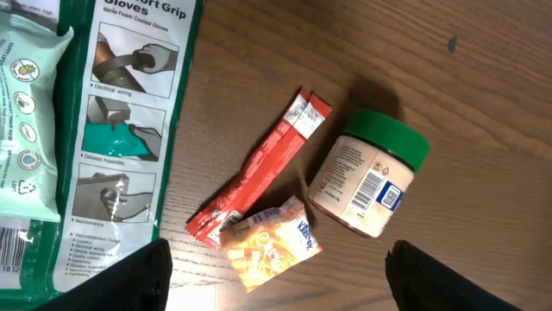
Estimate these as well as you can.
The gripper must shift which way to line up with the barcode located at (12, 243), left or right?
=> Left, judging by the image.
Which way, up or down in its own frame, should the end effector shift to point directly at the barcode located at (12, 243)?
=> It's down.
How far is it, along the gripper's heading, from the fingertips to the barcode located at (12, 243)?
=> 7.4 centimetres in the pointing direction.
